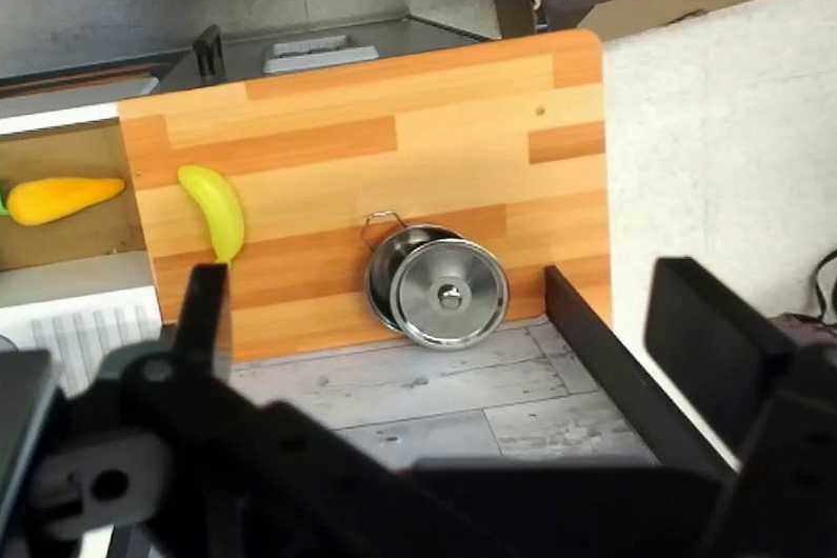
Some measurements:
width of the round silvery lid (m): 0.093
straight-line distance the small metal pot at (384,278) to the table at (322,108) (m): 0.150
